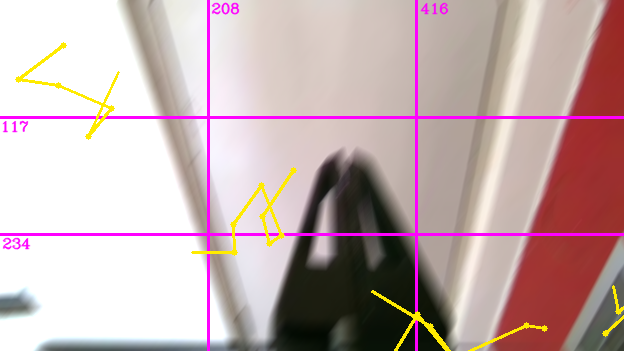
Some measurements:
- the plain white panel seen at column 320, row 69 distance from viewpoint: 522 mm
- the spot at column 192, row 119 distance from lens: 554 mm
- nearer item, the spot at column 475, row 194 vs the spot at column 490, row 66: the spot at column 490, row 66
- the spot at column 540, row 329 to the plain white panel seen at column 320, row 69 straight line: 653 mm
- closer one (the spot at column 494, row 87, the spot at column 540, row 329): the spot at column 494, row 87
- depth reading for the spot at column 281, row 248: 708 mm
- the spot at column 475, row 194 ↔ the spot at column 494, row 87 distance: 214 mm
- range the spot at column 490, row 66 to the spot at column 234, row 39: 410 mm
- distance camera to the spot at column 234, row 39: 496 mm
